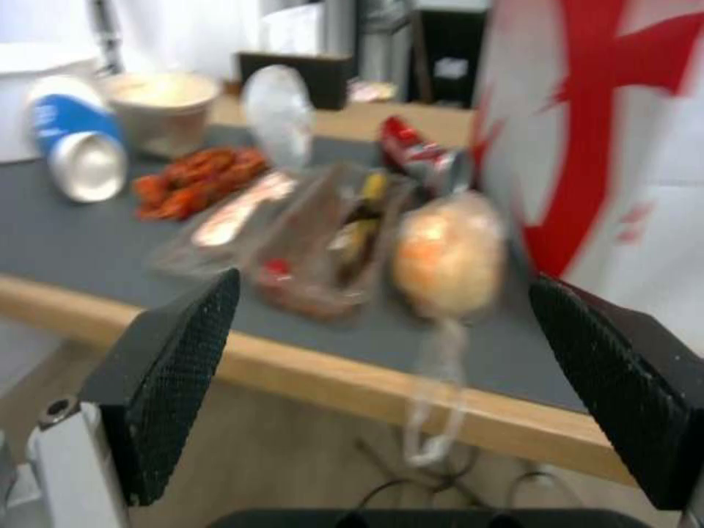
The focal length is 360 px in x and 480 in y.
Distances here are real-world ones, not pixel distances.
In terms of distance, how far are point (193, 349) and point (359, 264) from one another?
0.656 ft

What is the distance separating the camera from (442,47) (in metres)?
2.56

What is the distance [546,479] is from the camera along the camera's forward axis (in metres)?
1.03

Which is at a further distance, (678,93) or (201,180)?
(201,180)

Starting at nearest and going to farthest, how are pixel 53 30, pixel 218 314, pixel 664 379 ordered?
1. pixel 664 379
2. pixel 218 314
3. pixel 53 30

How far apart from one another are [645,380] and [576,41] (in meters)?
0.23

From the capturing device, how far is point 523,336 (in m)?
0.26

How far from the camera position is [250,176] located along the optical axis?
1.428 feet

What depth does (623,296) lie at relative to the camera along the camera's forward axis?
0.22 meters

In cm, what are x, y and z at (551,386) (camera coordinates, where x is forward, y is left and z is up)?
(22.2, -12.6, -5.8)

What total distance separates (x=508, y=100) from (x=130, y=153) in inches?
19.78

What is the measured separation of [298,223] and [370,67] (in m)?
1.57

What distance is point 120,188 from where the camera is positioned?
0.42 metres

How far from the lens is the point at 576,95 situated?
9.47 inches

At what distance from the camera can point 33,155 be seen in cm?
48.3

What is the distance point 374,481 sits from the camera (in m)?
1.01

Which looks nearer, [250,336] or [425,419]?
[425,419]

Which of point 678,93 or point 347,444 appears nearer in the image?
point 678,93

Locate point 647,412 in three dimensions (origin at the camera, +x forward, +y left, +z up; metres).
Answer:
(0.075, -0.063, -0.024)

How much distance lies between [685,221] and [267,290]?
0.870 ft

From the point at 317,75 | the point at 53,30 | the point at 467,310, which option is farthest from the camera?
the point at 53,30

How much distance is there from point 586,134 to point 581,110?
0.046 feet

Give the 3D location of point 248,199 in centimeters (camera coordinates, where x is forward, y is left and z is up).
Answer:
(36.8, 10.8, 5.0)
